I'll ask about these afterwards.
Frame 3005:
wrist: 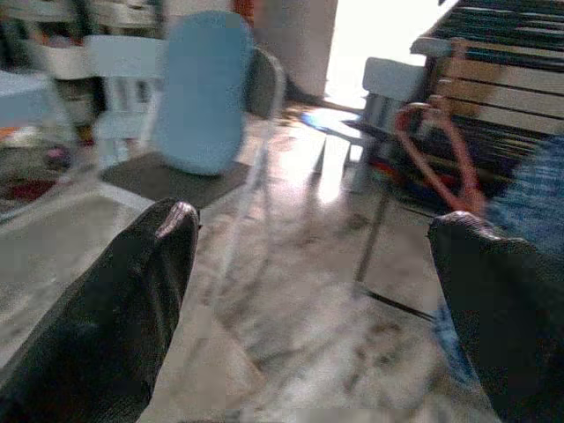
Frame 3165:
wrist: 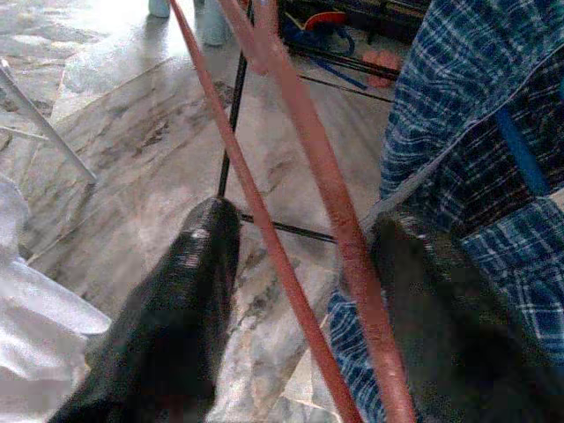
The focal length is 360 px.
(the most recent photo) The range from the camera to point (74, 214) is 78.6 centimeters.
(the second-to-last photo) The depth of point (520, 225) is 52.8 centimeters.
